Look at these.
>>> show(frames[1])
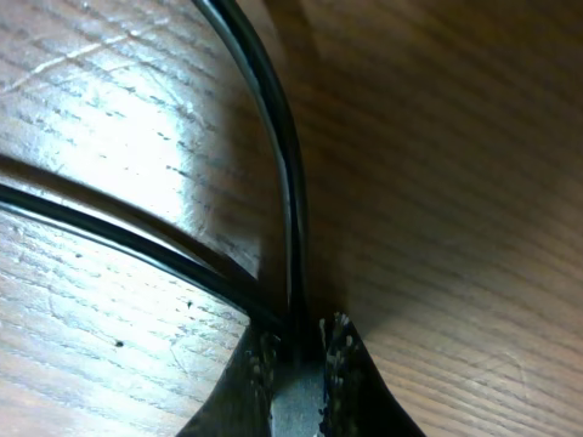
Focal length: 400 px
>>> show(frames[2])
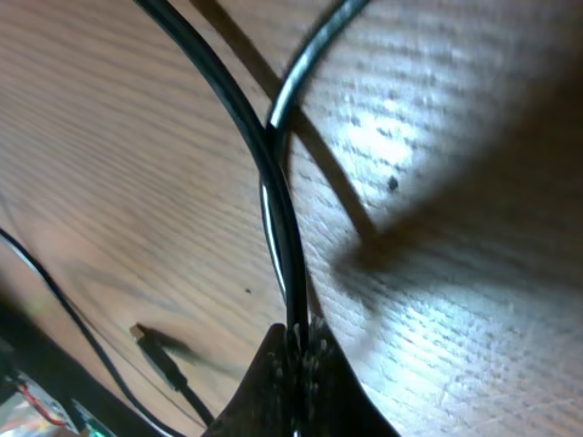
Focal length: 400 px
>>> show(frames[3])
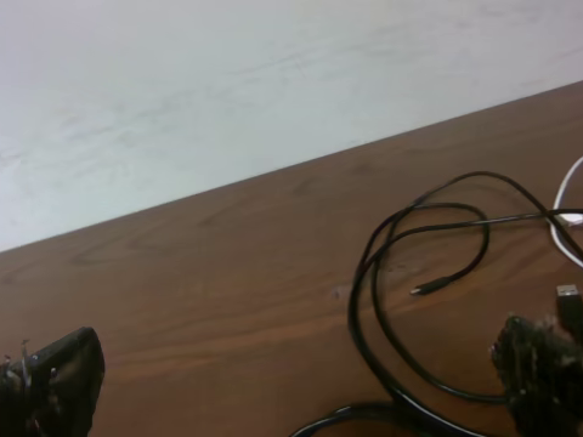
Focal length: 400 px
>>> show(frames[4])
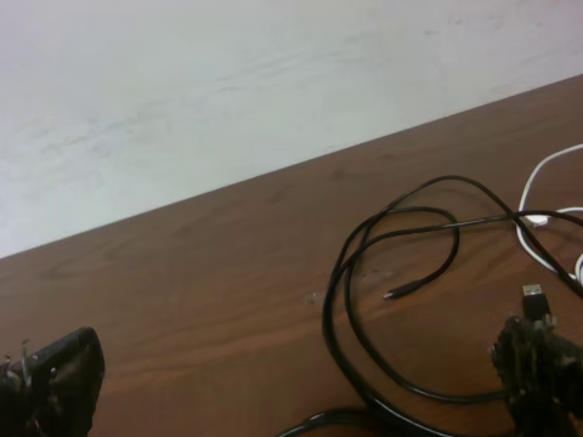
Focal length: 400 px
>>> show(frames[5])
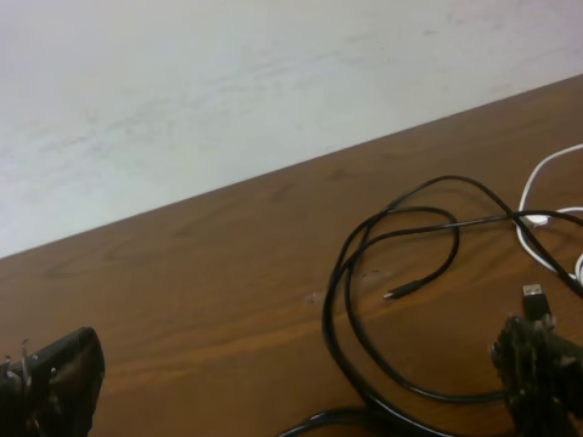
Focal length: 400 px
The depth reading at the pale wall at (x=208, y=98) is five hundred fifty-five millimetres.
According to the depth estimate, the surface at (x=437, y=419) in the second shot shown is one hundred eight millimetres from the camera.
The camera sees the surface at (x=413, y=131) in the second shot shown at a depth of sixty-nine millimetres.
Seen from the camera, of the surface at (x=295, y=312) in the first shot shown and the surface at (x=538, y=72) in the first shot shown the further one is the surface at (x=295, y=312) in the first shot shown.
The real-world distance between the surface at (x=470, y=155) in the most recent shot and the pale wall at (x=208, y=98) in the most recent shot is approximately three hundred fifty-eight millimetres.
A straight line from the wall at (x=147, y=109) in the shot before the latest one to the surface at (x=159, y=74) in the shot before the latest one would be fifty-three millimetres long.
